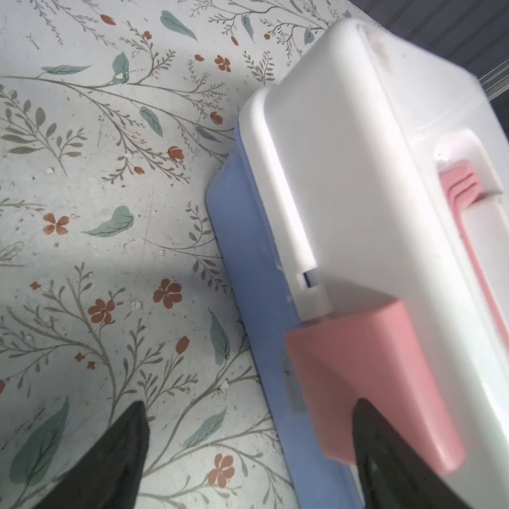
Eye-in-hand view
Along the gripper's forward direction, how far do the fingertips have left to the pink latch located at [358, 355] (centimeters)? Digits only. 1.5
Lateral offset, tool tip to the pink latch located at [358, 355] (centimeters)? right by 4.0
